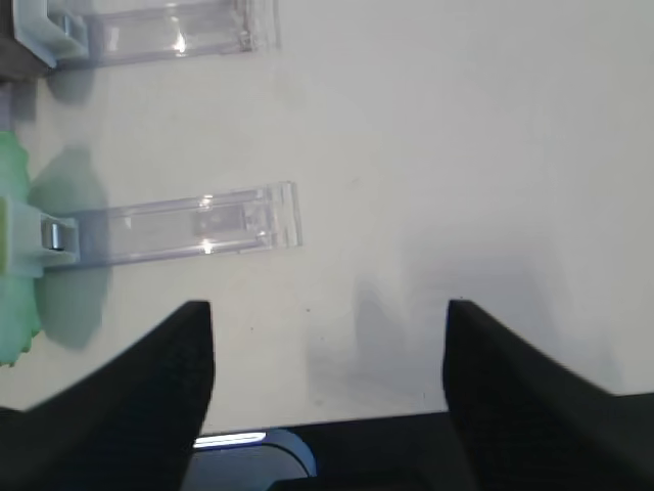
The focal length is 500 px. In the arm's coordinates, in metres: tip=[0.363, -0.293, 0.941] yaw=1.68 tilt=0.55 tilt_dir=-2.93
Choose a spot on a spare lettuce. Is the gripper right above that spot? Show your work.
Spare lettuce: at (14, 315)
Going straight down, the gripper lands at: (344, 321)
Offset right in the image ~ -0.162 m
Offset up in the image ~ 0.003 m
Image right, in the arm's axes = (cos(yaw), sin(yaw)) = (cos(1.68), sin(1.68)) = (-0.109, 0.994)
Image up, in the arm's axes = (-sin(yaw), cos(yaw)) = (-0.994, -0.109)
Move = offset right * image right + offset up * image up = -0.162 * (-0.109, 0.994) + 0.003 * (-0.994, -0.109) = (0.015, -0.161) m
Target = tip + move = (0.363, -0.293) + (0.015, -0.161) = (0.378, -0.454) m
Distance to move = sqrt(0.015**2 + (-0.161)**2) = 0.162 m
Lined up (within 0.02 m)? 0.162 >= 0.02, so no
